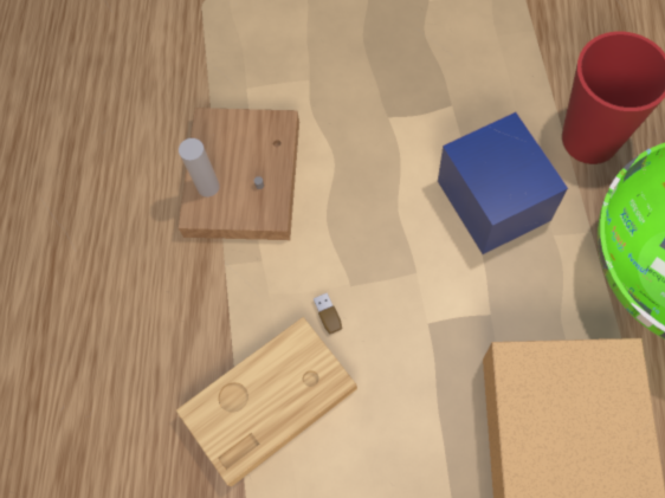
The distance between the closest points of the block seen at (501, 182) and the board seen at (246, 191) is 12cm.
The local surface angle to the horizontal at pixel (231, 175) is 0°.
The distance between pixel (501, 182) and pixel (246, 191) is 20cm.
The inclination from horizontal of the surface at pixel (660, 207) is 42°.
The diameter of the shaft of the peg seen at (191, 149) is 2cm.
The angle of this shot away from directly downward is 23°.
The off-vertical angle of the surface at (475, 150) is 90°.
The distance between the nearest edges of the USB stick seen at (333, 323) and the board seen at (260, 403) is 1cm.
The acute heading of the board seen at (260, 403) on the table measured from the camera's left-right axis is 37°.
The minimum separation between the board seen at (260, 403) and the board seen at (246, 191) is 7cm.
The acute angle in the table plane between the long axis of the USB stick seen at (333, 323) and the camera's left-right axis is 67°.
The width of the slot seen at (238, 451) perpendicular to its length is 1cm.
